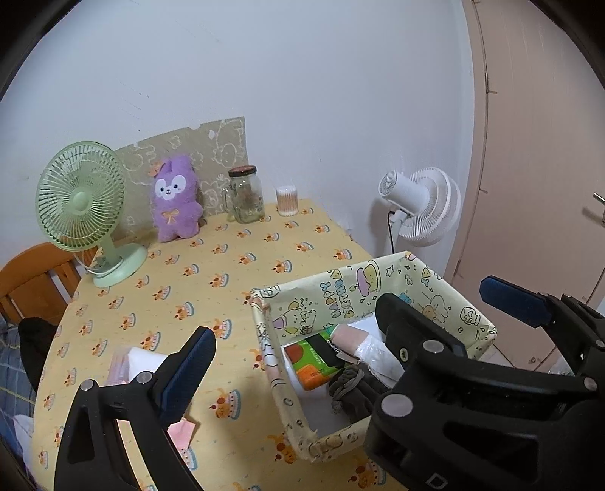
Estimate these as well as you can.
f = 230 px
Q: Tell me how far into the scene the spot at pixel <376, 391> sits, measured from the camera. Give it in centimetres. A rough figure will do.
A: roughly 18 cm
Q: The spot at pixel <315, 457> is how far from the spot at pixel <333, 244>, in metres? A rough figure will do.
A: roughly 0.41 m
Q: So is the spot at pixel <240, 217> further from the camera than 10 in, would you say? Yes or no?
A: yes
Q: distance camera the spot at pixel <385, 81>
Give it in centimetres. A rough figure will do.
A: roughly 59 cm
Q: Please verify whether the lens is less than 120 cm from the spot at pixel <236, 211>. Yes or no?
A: yes
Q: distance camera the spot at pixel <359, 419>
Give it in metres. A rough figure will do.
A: roughly 0.17 m
